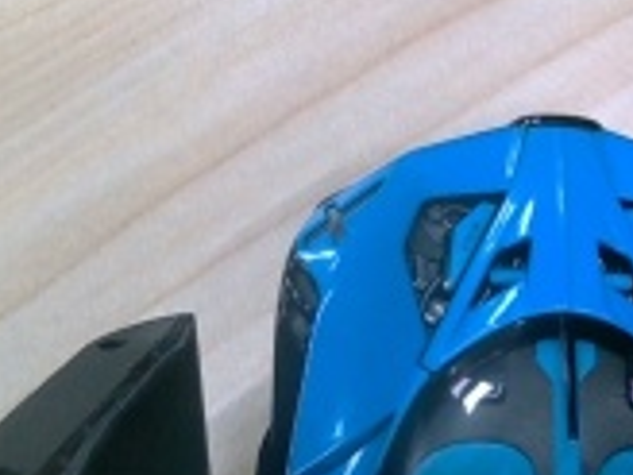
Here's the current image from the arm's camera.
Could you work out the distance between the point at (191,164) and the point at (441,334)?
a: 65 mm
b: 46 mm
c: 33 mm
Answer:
a
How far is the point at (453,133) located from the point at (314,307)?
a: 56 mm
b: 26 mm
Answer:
a
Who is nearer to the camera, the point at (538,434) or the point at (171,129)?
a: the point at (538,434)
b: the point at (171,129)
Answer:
a
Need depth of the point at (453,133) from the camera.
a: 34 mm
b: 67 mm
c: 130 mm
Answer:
c
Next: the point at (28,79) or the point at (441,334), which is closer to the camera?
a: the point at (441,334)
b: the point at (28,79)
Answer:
a
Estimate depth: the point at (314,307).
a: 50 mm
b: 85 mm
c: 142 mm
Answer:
b
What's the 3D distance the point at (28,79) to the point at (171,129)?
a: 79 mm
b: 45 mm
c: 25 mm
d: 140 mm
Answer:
c
